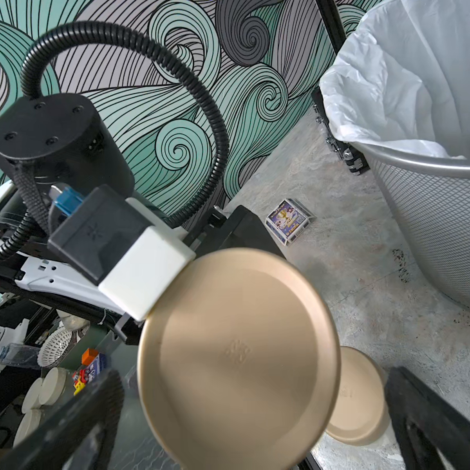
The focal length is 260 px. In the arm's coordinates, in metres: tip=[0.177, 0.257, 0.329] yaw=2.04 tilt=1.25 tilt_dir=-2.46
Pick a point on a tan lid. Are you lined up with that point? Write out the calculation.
Tan lid: at (358, 423)
Spot straight below the gripper: (258, 386)
Error right in the picture ≈ -0.016 m (as if seen from straight overhead; perspective puts the point's pixel right of the landing spot)
Error up in the picture ≈ 0.014 m (as if seen from straight overhead; perspective puts the point's pixel below the landing spot)
Picture right, in the arm's axes = (cos(yaw), sin(yaw)) = (cos(2.04), sin(2.04)) = (-0.452, 0.892)
Picture up, in the arm's axes = (-sin(yaw), cos(yaw)) = (-0.892, -0.452)
Move = error right * picture right + error up * picture up = -0.016 * (-0.452, 0.892) + 0.014 * (-0.892, -0.452) = (-0.005, -0.021) m
Target = tip + move = (0.177, 0.257) + (-0.005, -0.021) = (0.172, 0.236) m
Length of the move = sqrt((-0.005)^2 + (-0.021)^2) = 0.022 m
Lined up (within 0.02 m)? 0.022 >= 0.02, so no
